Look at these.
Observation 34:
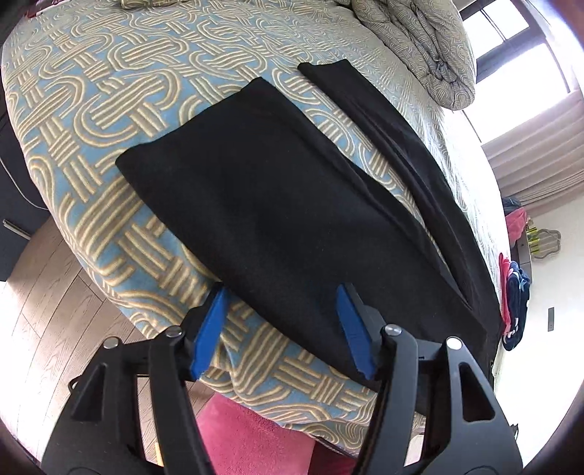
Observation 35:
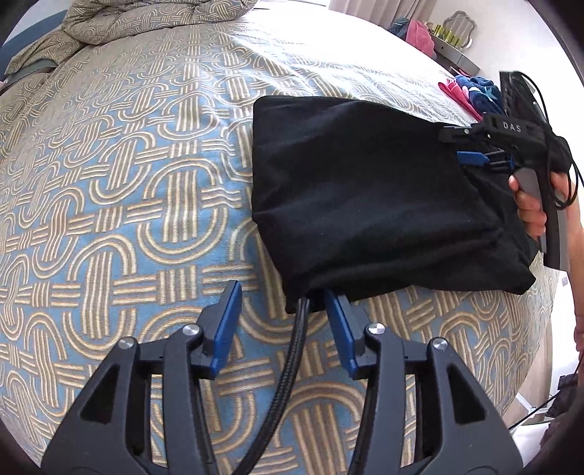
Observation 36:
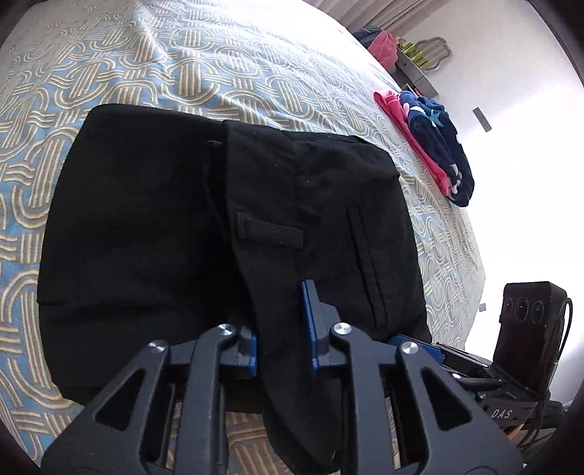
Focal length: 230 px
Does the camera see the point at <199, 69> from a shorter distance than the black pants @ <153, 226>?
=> Nope.
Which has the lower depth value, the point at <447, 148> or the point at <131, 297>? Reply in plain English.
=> Of the two, the point at <447, 148> and the point at <131, 297>, the one nearest the camera is the point at <131, 297>.
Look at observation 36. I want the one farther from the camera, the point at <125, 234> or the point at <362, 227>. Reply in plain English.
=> Depth comparison of the point at <125, 234> and the point at <362, 227>: the farther is the point at <362, 227>.
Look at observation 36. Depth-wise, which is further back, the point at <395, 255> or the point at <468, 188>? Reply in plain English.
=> Comparing how far the point at <395, 255> and the point at <468, 188> are from the camera, the farther is the point at <468, 188>.
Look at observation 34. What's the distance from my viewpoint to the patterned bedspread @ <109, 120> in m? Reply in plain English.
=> Measured from the camera, the patterned bedspread @ <109, 120> is 0.103 meters away.
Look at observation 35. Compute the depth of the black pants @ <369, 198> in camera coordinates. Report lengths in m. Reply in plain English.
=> Looking through the camera, the black pants @ <369, 198> is about 0.136 meters away.
